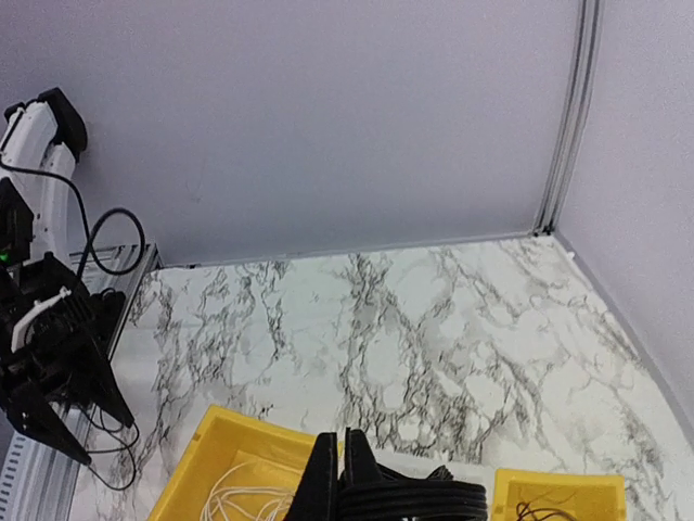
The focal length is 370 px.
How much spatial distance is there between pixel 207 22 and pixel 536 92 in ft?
1.63

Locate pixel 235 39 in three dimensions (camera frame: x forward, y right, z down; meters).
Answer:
(0.426, -0.135, -0.289)

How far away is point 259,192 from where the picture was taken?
1.889 feet

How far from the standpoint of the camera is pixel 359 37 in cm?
44.0

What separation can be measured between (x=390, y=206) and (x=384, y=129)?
13.4 cm

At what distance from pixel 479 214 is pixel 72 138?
0.68 metres

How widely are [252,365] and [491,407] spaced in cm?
27.5

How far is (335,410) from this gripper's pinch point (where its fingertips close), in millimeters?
297

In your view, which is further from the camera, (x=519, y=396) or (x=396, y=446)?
(x=519, y=396)

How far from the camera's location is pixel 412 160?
1.841 ft

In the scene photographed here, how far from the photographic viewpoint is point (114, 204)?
55.9 cm

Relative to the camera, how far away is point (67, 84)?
42.0cm

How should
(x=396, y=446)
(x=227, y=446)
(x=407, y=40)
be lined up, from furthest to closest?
1. (x=407, y=40)
2. (x=396, y=446)
3. (x=227, y=446)

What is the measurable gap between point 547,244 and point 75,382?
2.240ft

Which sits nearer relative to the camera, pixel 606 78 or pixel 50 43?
pixel 50 43

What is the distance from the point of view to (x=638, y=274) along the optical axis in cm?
41.7

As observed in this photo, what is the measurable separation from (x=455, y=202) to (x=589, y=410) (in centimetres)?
39.7

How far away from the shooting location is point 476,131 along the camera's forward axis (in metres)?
0.54

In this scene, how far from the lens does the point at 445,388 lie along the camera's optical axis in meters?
0.38

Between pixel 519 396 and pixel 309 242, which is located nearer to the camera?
pixel 519 396

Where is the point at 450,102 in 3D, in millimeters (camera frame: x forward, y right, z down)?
(506, 167, -230)

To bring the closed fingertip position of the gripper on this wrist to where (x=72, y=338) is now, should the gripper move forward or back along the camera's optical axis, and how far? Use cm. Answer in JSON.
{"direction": "forward", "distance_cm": 15.5}

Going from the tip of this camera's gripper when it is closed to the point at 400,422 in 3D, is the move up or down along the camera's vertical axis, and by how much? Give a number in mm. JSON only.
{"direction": "down", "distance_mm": 117}

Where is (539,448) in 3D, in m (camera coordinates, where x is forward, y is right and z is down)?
(0.312, 0.207, 0.196)

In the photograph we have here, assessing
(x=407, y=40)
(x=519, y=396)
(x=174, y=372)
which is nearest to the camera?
(x=519, y=396)

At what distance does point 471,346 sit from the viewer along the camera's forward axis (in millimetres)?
424

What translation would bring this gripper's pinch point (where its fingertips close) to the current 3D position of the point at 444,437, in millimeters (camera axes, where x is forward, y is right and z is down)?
(243, 105, 129)
